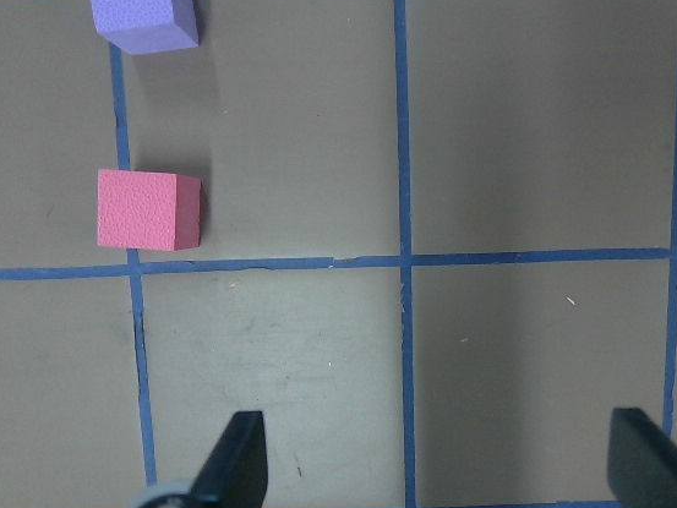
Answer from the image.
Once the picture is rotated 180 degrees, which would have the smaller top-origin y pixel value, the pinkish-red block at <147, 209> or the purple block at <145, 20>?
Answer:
The pinkish-red block
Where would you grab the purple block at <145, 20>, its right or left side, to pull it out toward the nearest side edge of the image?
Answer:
Left
